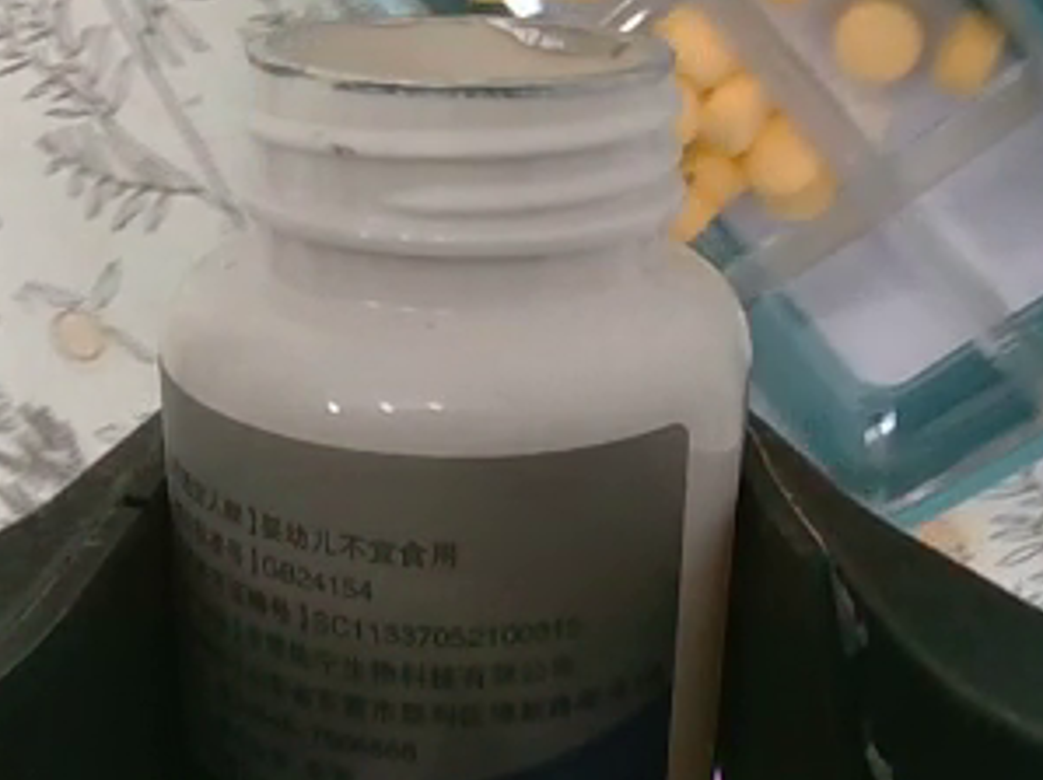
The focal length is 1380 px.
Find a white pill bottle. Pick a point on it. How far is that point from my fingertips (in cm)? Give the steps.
Where the fingertips would meet: pixel (461, 434), depth ≈ 14.9 cm
White pill bottle: pixel (453, 383), depth ≈ 9.7 cm
Ahead = object depth − fingertip depth = 9.7 − 14.9 = -5.2 cm
Right of the fingertips ≈ 0.0 cm
Down from the fingertips ≈ -1.0 cm
Distance = √(ahead² + right² + down²) = √((-5.2)² + 0.0² + (-1.0)²) = 5.3 cm
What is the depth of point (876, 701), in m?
0.083
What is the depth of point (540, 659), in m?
0.103
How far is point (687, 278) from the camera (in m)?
0.109
